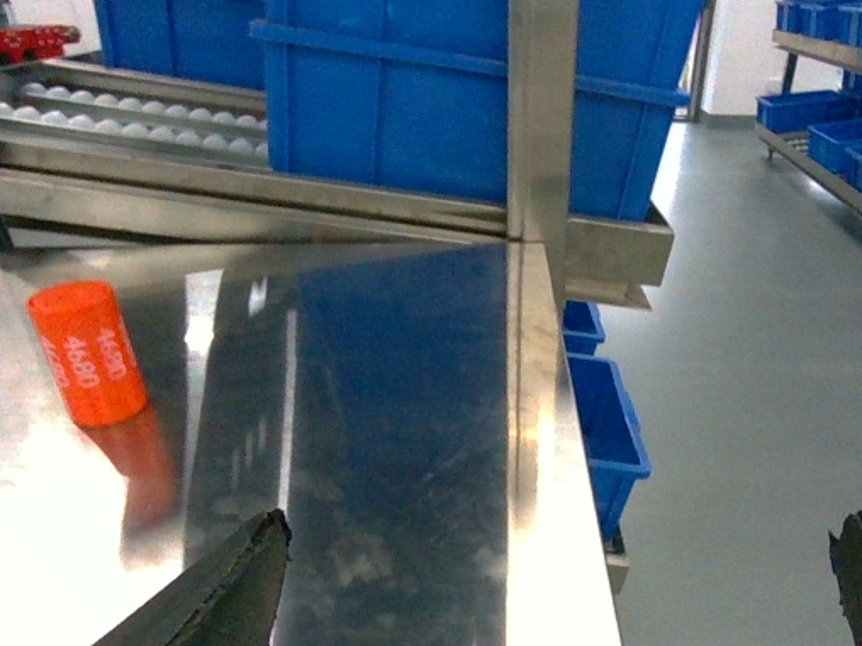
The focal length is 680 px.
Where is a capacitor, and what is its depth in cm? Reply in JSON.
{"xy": [90, 353], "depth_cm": 41.1}
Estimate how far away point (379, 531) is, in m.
0.35
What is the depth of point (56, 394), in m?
0.47
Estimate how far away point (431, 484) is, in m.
0.39
